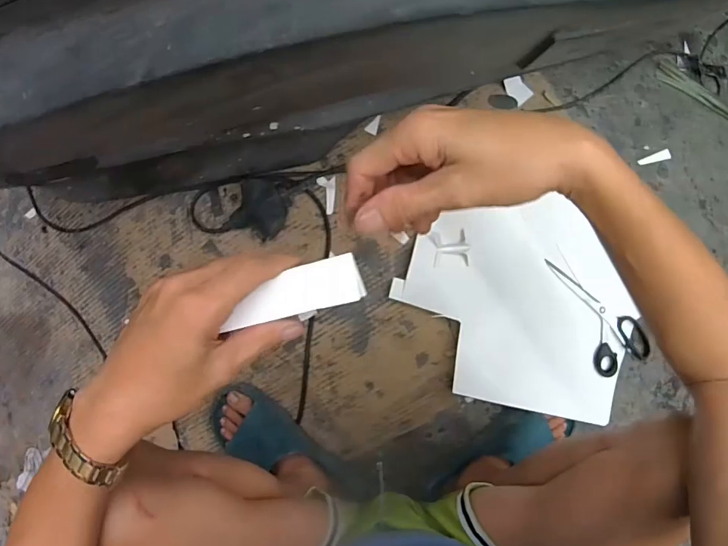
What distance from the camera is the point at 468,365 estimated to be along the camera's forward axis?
627 mm

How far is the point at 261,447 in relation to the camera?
0.617 meters

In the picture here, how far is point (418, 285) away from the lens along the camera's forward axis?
64.1cm

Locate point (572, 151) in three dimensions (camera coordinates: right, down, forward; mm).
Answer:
(105, -61, 212)

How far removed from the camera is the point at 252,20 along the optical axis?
230 millimetres

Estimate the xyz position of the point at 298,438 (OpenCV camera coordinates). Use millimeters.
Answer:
(-96, 240, 638)

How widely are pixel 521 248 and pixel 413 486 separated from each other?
390mm

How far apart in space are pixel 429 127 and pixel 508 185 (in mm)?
51

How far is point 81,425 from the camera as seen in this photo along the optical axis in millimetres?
219

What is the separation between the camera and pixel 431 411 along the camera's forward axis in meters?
0.669

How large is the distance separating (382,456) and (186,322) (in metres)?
0.533

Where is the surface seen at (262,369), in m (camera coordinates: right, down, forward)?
(-0.152, 0.145, 0.676)

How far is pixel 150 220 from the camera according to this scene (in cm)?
68.0

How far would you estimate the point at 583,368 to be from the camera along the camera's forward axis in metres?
0.643

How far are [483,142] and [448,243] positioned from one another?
426mm

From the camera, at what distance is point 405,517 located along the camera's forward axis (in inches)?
18.38
